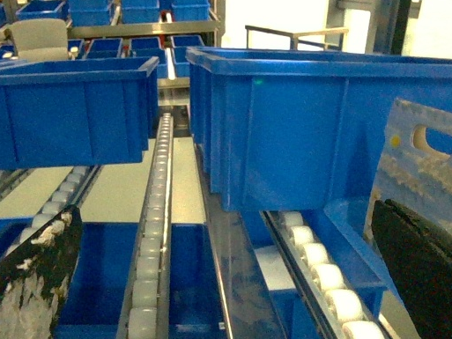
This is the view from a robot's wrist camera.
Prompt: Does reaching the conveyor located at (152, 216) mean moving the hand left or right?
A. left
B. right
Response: A.

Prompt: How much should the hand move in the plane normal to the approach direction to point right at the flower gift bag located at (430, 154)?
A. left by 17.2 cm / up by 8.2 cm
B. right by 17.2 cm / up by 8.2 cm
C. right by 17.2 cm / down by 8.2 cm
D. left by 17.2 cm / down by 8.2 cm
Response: C.

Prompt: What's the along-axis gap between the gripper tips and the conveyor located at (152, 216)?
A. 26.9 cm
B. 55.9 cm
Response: A.

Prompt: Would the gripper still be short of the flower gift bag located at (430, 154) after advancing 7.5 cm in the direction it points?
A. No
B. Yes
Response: B.

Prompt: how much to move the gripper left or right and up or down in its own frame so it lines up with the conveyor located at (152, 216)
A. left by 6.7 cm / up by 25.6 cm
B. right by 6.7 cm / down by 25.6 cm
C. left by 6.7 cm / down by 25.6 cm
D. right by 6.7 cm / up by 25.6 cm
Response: C.

